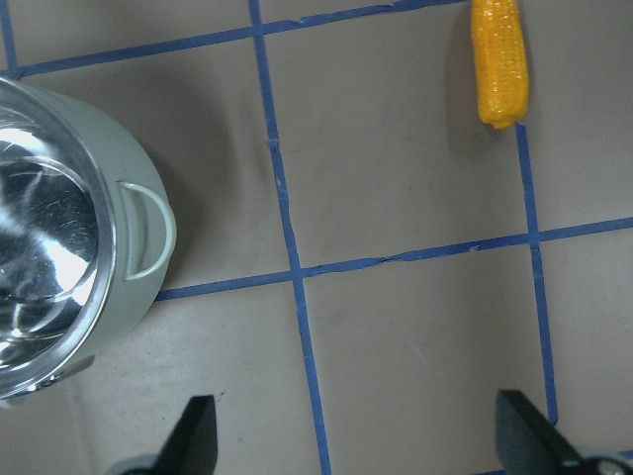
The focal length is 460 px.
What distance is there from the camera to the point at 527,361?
1.503 ft

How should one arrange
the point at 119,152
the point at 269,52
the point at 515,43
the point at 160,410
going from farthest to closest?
the point at 160,410 > the point at 269,52 > the point at 515,43 > the point at 119,152

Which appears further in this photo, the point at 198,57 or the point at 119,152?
the point at 198,57

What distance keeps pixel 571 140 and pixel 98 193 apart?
0.420 m

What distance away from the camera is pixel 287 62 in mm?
438

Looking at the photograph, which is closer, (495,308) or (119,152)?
(119,152)

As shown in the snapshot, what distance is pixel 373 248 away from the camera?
451 mm

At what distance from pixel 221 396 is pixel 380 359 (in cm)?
16.6

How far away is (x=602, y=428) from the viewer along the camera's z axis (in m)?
0.462

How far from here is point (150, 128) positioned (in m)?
0.445

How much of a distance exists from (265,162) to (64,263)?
207 millimetres

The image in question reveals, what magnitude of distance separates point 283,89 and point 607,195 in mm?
332

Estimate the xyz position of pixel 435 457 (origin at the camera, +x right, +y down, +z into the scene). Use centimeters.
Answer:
(11.6, 22.9, 46.7)

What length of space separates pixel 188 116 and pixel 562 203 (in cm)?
37.4

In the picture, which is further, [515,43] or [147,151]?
[147,151]

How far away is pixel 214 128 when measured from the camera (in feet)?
1.458

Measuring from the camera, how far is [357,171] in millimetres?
446

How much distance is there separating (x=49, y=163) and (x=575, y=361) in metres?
0.537

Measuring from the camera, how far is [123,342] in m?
0.462

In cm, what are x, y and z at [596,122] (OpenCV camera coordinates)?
(26.4, -10.8, 43.8)

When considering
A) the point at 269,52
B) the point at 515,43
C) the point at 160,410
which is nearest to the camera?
the point at 515,43

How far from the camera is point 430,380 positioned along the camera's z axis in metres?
0.461

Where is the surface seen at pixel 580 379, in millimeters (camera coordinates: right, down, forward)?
(259, 146, 459)
